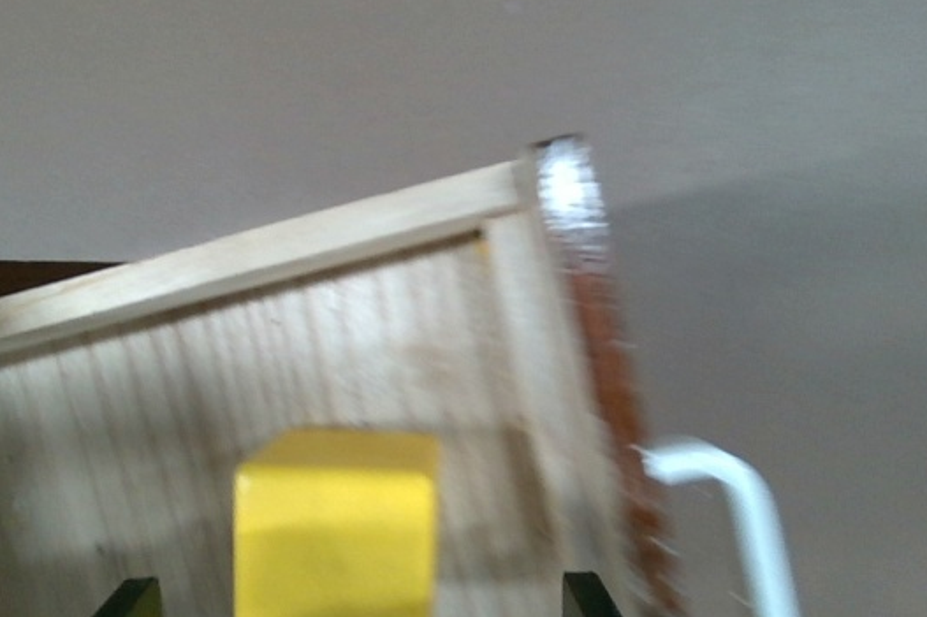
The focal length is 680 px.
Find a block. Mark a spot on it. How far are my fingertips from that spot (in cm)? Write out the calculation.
Where the fingertips would meet: pixel (364, 587), depth: about 16.4 cm
Block: pixel (333, 545), depth: about 15.3 cm
Ahead = object depth - fingertip depth = 15.3 - 16.4 = -1.1 cm
Right of the fingertips: about -0.6 cm
Down from the fingertips: about -1.3 cm
Straight-line distance = sqrt(ahead^2 + right^2 + down^2) = sqrt((-1.1)^2 + (-0.6)^2 + (-1.3)^2) = 1.8 cm
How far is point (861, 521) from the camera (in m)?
0.31
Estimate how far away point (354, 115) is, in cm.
31.9
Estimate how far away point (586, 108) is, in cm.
30.5
